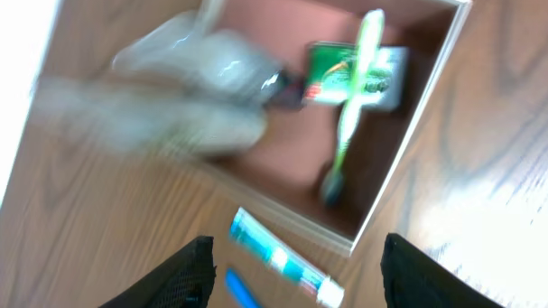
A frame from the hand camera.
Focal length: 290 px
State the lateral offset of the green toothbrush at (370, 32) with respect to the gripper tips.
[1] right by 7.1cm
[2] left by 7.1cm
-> [1]
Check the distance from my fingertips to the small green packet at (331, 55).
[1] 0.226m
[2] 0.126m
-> [1]
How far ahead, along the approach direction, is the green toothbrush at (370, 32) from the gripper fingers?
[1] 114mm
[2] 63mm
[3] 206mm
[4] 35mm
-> [3]
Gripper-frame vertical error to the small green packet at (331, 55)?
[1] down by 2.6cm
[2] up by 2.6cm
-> [2]
